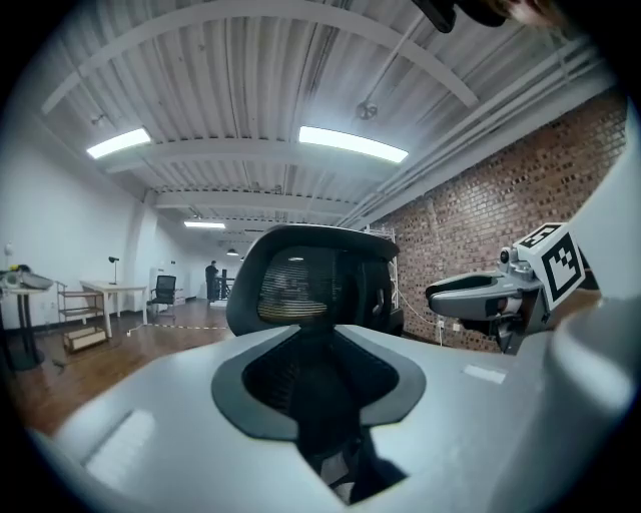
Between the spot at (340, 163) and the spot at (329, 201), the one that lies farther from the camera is the spot at (329, 201).
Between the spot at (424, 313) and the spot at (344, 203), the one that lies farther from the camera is the spot at (344, 203).
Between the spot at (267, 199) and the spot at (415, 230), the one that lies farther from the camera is the spot at (267, 199).
